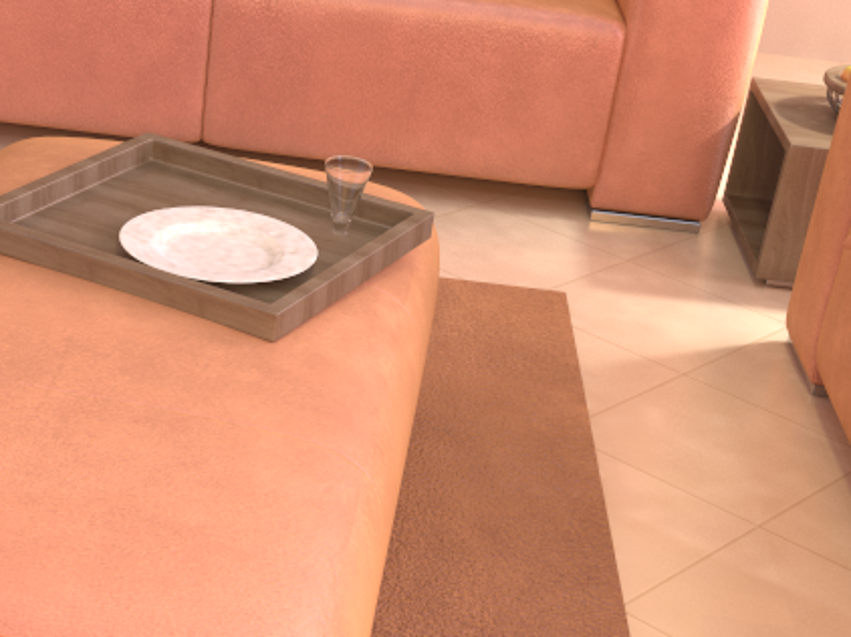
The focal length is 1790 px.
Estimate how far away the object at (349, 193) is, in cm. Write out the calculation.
Edge pixels: (344, 155), (344, 231)
Actual size: about 9.5 cm
Size in pixels = 231 - 155 = 76 px
Depth = focal length * actual size / size in pixels = 1790 * 9.5 / 76 = 223.8 cm
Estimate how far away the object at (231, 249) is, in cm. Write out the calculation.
Edge pixels: (119, 237), (318, 253)
Actual size: about 24.1 cm
Size in pixels = sqrt((318 - 119)^2 + (253 - 237)^2) = 200 px
Depth = focal length * actual size / size in pixels = 1790 * 24.1 / 200 = 215.7 cm
